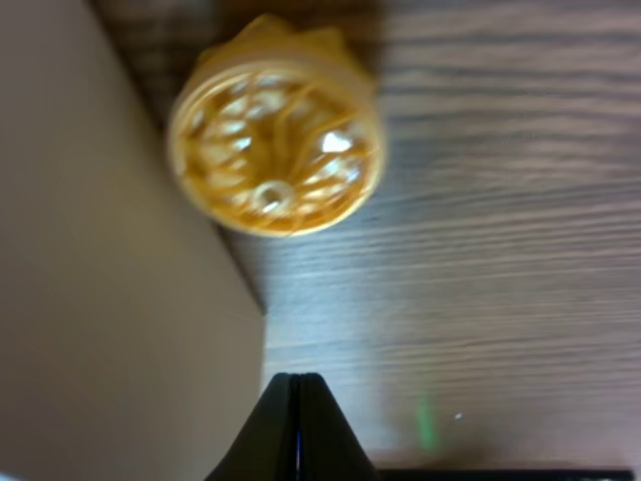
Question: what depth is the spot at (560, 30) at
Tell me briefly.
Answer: About 10.4 centimetres.

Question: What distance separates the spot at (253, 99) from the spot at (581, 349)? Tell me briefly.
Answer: About 20.2 centimetres apart.

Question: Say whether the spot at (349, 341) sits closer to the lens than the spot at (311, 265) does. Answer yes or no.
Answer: no

